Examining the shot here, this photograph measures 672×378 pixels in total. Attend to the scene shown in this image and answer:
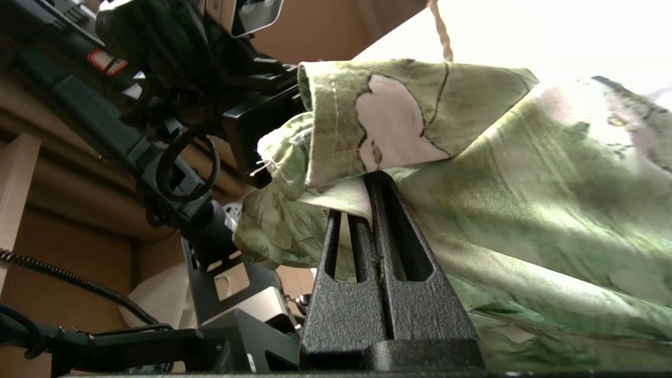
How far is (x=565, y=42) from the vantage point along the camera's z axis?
0.560 m

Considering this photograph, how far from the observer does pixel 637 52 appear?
0.500 m

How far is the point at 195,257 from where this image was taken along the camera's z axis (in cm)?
65.8

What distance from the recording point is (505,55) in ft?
1.962

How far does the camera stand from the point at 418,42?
2.295ft

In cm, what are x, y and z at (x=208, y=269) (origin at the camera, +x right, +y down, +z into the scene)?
(-24.4, 15.4, 65.1)

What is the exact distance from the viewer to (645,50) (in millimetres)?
496

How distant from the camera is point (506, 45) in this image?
607mm

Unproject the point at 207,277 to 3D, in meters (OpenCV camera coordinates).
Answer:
(-0.243, 0.166, 0.641)

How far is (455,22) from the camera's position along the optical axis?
685 millimetres

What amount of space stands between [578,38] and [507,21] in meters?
0.129

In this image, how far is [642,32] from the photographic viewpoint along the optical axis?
51.1 centimetres

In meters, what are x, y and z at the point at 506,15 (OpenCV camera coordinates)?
(0.323, -0.328, 0.638)
